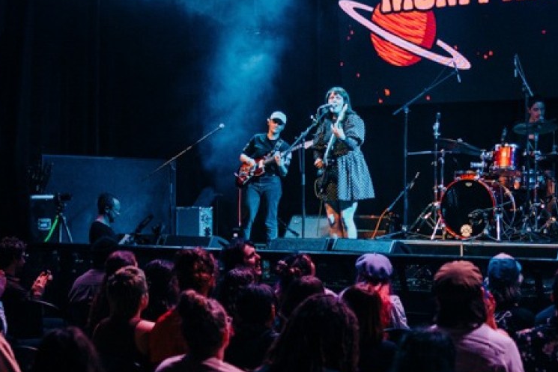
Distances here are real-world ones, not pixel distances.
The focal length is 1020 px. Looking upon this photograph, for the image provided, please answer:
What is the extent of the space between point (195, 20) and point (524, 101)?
16.5 ft

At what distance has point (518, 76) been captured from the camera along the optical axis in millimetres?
12564

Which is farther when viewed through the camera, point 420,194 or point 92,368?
point 420,194

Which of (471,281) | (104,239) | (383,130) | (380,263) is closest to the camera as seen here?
(471,281)

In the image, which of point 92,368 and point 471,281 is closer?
point 92,368

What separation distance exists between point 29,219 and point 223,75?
533 centimetres

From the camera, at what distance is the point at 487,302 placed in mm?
4186

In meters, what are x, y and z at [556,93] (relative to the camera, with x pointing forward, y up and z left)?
(12.32, 1.12, -3.34)

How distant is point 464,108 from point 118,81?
17.1 ft

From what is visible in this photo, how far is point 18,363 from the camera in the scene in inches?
185

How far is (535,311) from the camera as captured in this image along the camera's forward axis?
731 cm

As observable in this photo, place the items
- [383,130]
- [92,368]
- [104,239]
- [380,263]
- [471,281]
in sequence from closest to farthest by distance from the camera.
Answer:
[92,368] → [471,281] → [380,263] → [104,239] → [383,130]

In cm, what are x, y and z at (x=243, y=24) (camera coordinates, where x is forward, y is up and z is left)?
(1478, 236, 51)

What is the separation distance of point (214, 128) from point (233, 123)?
0.93ft

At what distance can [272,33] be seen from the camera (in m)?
14.7

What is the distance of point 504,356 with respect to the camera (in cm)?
389

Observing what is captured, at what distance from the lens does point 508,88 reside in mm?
12650

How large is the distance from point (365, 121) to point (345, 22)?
144cm

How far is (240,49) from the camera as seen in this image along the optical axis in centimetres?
1485

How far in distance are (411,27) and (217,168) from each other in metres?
3.68

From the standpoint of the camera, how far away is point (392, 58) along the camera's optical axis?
13504 millimetres

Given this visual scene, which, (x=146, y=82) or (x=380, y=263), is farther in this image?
(x=146, y=82)

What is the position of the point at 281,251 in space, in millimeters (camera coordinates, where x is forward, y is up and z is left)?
(8591, -545, -24)
